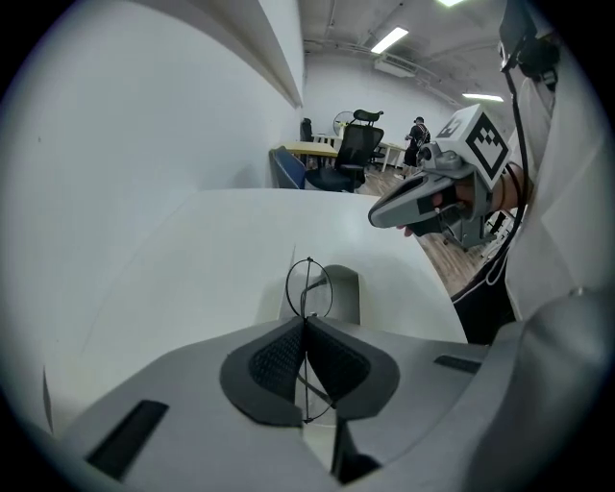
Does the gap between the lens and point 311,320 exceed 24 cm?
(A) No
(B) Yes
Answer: A
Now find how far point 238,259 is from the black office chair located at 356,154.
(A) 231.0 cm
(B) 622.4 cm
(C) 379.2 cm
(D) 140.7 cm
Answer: D
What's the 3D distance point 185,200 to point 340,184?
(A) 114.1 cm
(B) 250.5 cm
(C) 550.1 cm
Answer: A
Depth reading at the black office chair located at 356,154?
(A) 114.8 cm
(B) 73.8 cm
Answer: A
